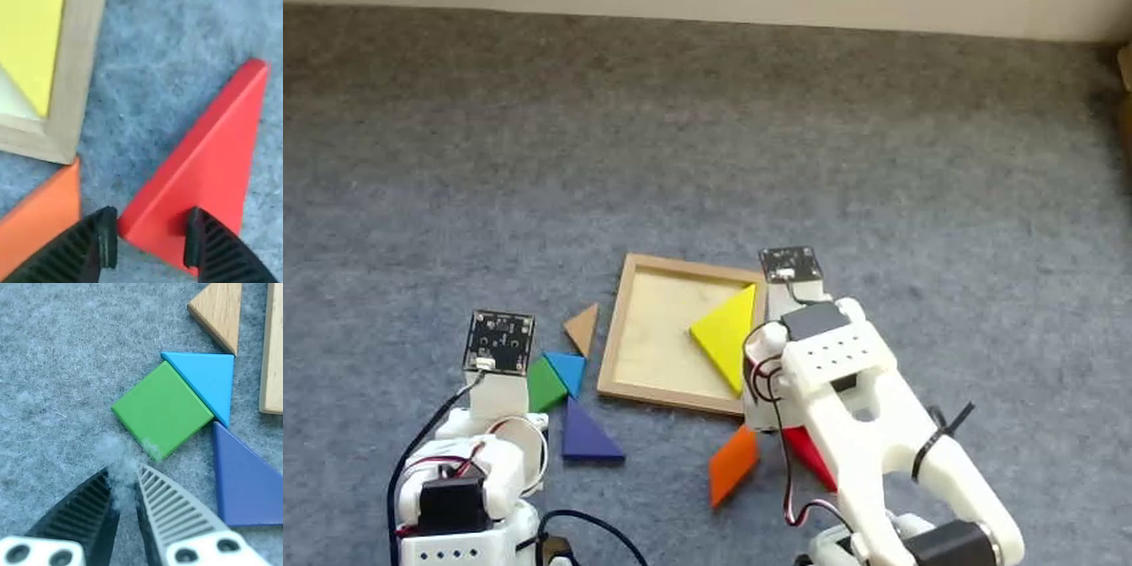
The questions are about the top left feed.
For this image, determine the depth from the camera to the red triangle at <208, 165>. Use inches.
4.5 inches.
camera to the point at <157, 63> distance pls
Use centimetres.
11.4 centimetres.
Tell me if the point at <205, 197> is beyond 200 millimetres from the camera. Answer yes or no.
No.
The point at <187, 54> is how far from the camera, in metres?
0.112 metres.
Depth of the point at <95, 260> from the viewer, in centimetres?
10.3 centimetres.
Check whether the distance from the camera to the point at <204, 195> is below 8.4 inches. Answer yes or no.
Yes.
